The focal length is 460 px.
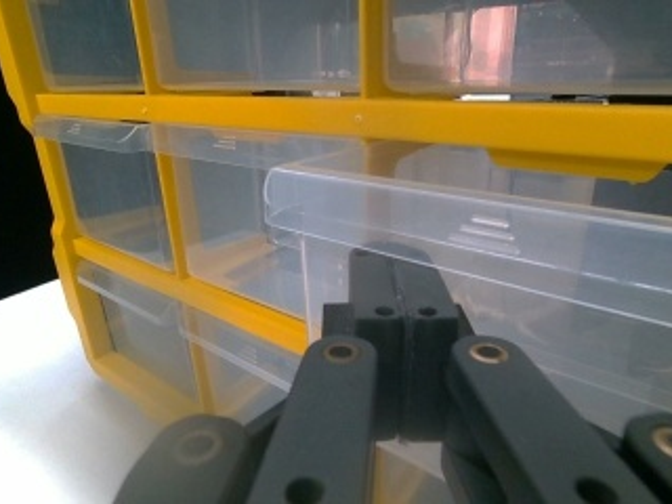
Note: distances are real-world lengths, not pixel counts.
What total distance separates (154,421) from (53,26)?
0.253 meters

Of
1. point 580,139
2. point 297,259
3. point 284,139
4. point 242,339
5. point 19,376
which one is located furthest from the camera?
point 19,376

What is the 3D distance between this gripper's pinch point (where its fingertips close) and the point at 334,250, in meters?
0.042

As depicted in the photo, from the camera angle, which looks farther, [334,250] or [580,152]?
[334,250]

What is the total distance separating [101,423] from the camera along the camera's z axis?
316 mm

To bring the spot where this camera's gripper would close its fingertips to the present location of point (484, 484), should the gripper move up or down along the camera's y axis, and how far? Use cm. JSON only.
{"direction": "down", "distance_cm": 2.9}

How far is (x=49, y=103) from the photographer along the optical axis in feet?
0.907

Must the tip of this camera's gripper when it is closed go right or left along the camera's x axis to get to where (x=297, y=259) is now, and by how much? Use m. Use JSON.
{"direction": "left", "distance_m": 0.027}

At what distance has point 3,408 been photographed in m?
0.334

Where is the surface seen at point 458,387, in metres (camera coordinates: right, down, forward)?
(0.019, 0.021, 0.071)

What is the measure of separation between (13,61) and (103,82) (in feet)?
0.261

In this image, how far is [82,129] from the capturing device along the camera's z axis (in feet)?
0.807

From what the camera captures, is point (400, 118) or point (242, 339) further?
point (242, 339)

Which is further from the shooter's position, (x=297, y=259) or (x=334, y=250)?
(x=297, y=259)

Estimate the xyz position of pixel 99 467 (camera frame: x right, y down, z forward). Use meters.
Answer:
(-0.144, 0.132, 0.280)

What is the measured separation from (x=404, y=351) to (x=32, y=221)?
116.1 cm

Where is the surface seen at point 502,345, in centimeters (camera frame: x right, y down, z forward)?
(2.8, 1.6, 7.5)

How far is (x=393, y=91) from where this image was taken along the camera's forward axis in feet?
0.458

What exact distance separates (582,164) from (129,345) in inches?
12.67

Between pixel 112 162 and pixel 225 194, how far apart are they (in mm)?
91

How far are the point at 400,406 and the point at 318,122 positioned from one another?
0.324ft

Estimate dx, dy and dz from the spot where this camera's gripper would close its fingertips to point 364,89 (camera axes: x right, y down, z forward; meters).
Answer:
(-0.003, -0.056, 0.028)

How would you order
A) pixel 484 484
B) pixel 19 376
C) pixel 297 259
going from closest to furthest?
pixel 484 484
pixel 297 259
pixel 19 376

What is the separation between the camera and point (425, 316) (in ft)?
0.290

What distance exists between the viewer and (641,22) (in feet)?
0.346

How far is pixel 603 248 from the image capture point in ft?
0.284

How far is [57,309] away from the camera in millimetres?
474
